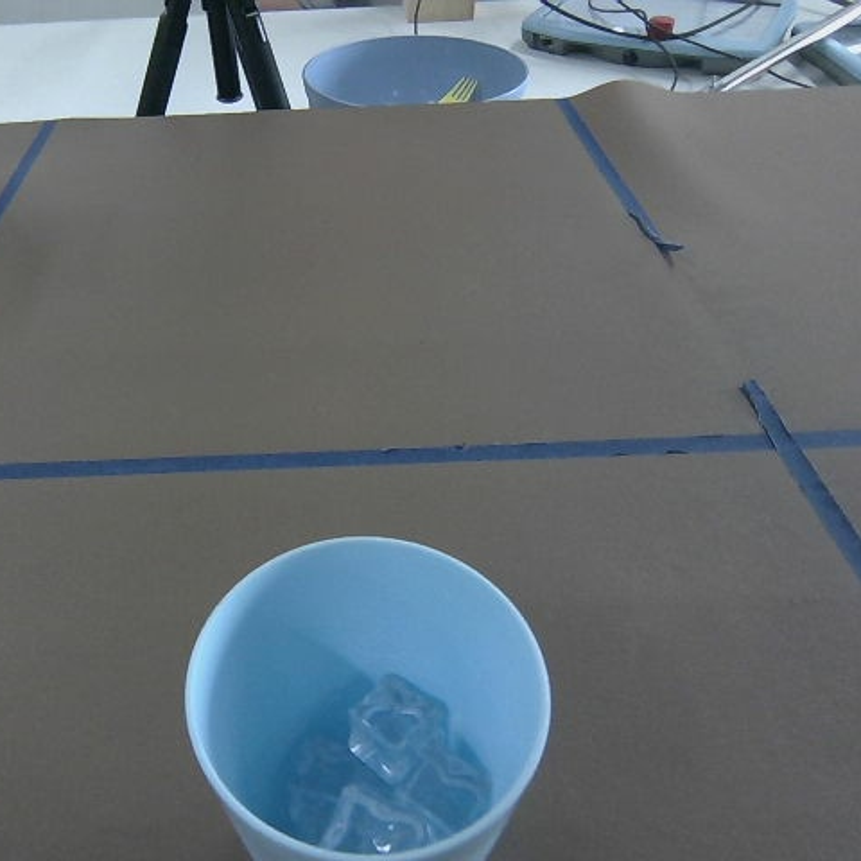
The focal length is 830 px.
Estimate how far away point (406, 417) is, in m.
0.37
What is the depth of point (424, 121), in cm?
62.8
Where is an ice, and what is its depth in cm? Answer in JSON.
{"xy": [397, 721], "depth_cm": 22.3}
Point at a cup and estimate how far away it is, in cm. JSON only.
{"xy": [338, 614], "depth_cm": 21.7}
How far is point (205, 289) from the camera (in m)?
0.46
